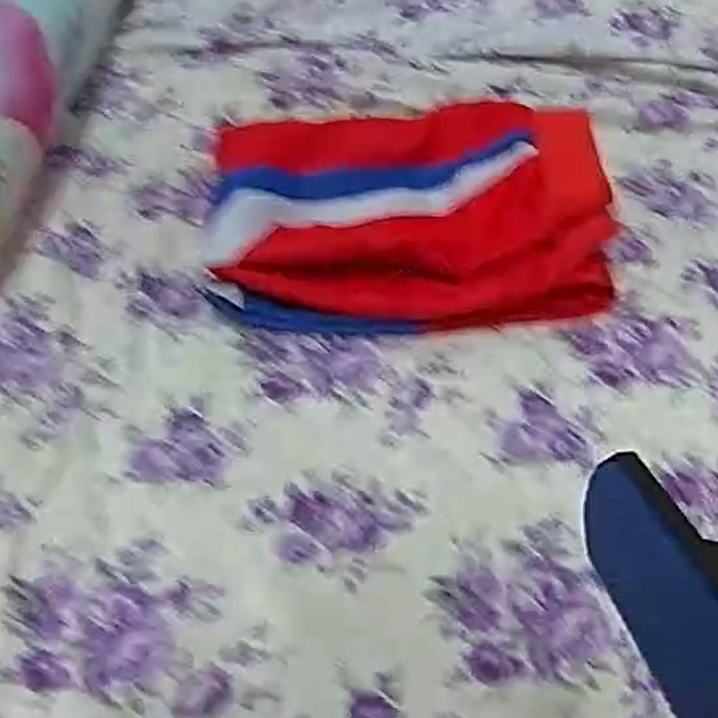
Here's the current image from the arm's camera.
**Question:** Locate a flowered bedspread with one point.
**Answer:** x=263, y=692

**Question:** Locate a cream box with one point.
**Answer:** not visible

